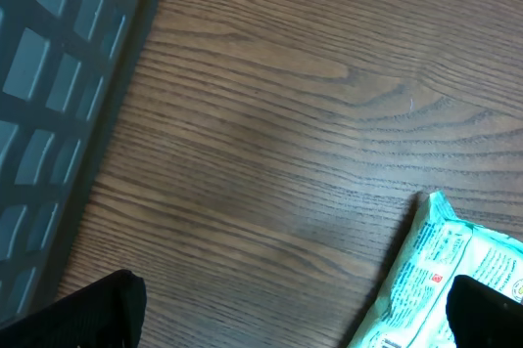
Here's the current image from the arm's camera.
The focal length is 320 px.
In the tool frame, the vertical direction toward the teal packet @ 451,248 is down.
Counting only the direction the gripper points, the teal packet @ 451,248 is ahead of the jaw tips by 0.07 meters.
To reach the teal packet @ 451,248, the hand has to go right.
